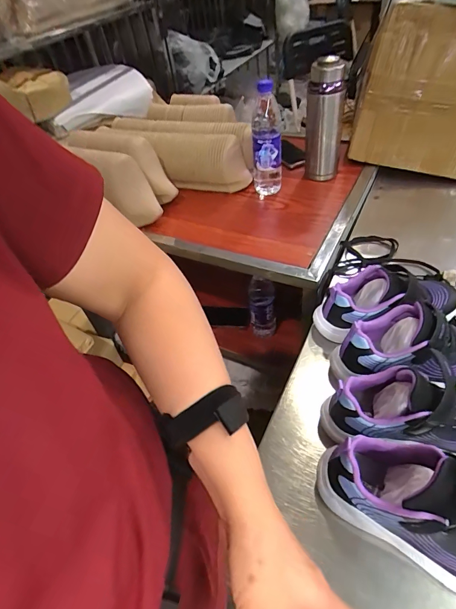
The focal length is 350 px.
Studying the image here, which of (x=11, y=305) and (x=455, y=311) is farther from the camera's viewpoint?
(x=455, y=311)

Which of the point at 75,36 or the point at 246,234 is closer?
the point at 246,234

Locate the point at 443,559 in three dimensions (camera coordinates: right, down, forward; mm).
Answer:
(202, 238, 322)

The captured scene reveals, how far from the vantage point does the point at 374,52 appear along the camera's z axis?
758 mm

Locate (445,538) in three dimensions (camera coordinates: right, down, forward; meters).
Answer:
(0.198, 0.212, 0.314)

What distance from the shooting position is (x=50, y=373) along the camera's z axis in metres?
0.194

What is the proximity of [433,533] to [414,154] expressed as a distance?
82.9 centimetres

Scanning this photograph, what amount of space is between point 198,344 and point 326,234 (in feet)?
1.685

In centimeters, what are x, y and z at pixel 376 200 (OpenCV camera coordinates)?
(34.7, -24.2, 82.3)

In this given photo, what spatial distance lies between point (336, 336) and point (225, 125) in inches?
22.90

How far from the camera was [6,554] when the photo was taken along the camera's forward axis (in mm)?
159

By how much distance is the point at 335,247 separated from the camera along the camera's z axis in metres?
0.674

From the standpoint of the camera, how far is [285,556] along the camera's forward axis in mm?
225

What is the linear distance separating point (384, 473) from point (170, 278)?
1.032 feet

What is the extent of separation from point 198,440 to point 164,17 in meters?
2.332

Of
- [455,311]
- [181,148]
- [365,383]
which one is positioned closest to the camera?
[365,383]

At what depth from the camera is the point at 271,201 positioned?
837 mm

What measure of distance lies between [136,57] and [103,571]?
2.604 metres

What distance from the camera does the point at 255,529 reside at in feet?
0.736

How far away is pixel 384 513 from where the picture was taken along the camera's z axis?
1.065 feet

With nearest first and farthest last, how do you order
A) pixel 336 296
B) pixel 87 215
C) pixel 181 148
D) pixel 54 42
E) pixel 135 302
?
pixel 87 215 < pixel 135 302 < pixel 336 296 < pixel 181 148 < pixel 54 42

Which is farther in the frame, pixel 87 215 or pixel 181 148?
pixel 181 148

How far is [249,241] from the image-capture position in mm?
741
